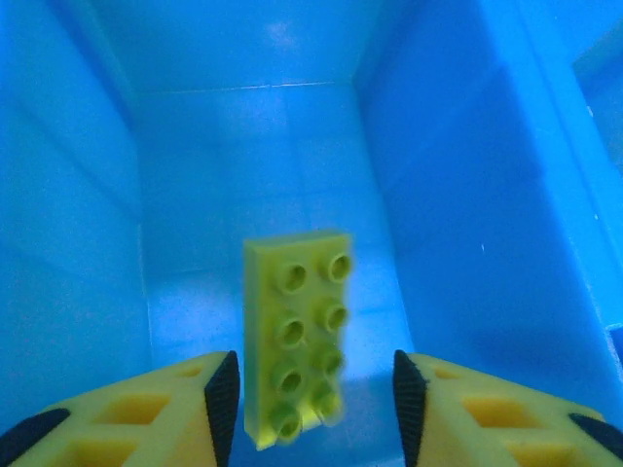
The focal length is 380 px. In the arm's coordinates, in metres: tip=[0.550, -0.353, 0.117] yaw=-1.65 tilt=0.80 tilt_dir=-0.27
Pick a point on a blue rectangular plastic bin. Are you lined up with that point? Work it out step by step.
Blue rectangular plastic bin: at (449, 131)
Going straight down, the gripper lands at: (304, 369)
Gap right in the image ≈ 0.054 m
Gap up in the image ≈ 0.083 m
Image right, in the arm's axes = (cos(yaw), sin(yaw)) = (cos(-1.65), sin(-1.65)) = (-0.079, -0.997)
Image up, in the arm's axes = (-sin(yaw), cos(yaw)) = (0.997, -0.079)
Move = gap right × image right + gap up × image up = 0.054 × (-0.079, -0.997) + 0.083 × (0.997, -0.079) = (0.078, -0.060) m
New position = tip + move = (0.550, -0.353) + (0.078, -0.060) = (0.628, -0.413) m
Length of the move = √(0.078² + (-0.060)²) = 0.098 m
Lined up (within 0.02 m)? 0.098 ≥ 0.02, so no
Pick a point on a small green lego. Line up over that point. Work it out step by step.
Small green lego: at (295, 272)
Going straight down, the gripper lands at: (304, 369)
Gap right in the image ≈ -0.004 m
Gap up in the image ≈ 0.026 m
Image right, in the arm's axes = (cos(yaw), sin(yaw)) = (cos(-1.65), sin(-1.65)) = (-0.079, -0.997)
Image up, in the arm's axes = (-sin(yaw), cos(yaw)) = (0.997, -0.079)
Move = gap right × image right + gap up × image up = -0.004 × (-0.079, -0.997) + 0.026 × (0.997, -0.079) = (0.026, 0.002) m
New position = tip + move = (0.550, -0.353) + (0.026, 0.002) = (0.576, -0.351) m
Length of the move = √(0.026² + 0.002²) = 0.026 m
Lined up before moving (within 0.02 m)? 0.026 ≥ 0.02, so no
